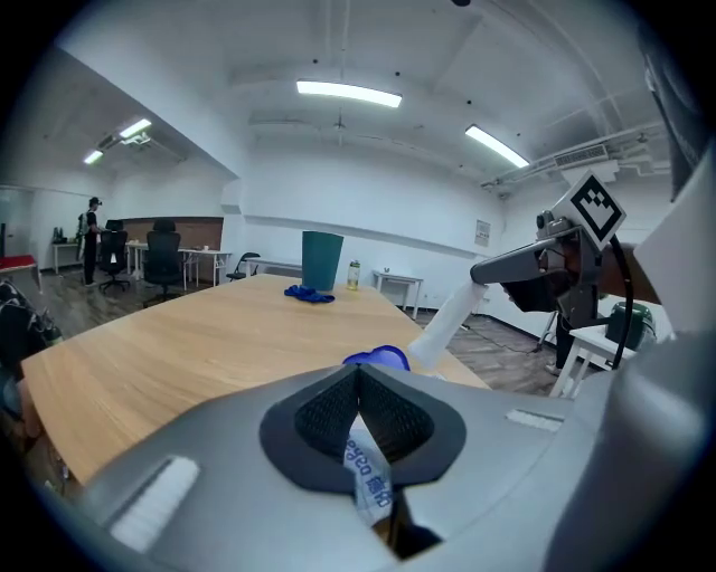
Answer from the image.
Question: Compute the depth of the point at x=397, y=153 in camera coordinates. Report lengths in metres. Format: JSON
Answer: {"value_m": 2.76}

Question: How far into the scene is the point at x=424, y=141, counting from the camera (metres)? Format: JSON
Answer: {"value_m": 2.42}

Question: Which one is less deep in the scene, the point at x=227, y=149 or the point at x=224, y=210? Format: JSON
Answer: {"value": "point at x=227, y=149"}

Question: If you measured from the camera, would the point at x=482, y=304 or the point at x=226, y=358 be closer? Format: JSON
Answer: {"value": "point at x=226, y=358"}

